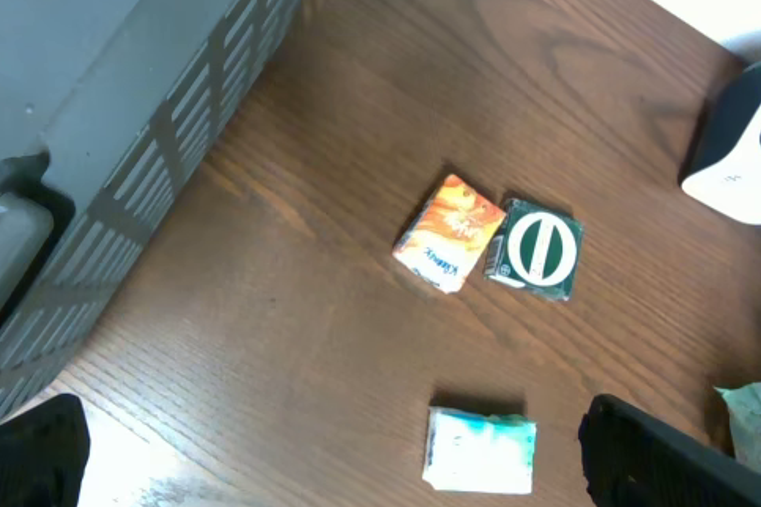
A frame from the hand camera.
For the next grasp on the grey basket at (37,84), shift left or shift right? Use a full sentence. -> Relative to the gripper, the grey basket at (37,84) is on the left.
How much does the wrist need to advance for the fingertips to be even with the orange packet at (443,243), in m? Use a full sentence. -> Along where the gripper points, the separation between its tips and the orange packet at (443,243) is 0.262m.
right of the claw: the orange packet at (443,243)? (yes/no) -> Yes
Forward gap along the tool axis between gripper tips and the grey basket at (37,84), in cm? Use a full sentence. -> Counting only the direction the gripper points, the grey basket at (37,84) is ahead of the jaw tips by 30.6cm.
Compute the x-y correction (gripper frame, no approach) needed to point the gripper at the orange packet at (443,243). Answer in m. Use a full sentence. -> The in-plane displacement from the gripper axis to the orange packet at (443,243) amounts to 0.082m right and 0.089m down.
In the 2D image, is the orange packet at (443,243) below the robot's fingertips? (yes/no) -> No.
